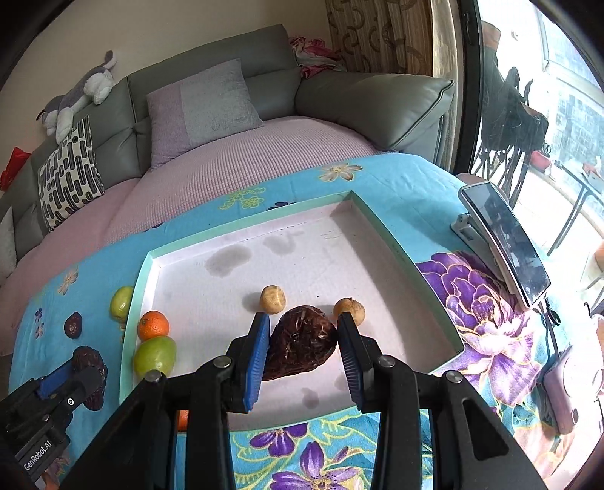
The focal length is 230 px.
Please tell me the depth of the spot at pixel [159, 163] as seen from the camera. In inches, please.
24.3 inches

Using depth, how far is the spot at pixel [198, 273] from the spot at pixel [471, 155], in inches?
41.4 inches

Of the spot at pixel [471, 155] and the spot at pixel [432, 140], which has the smaller depth?
the spot at pixel [432, 140]

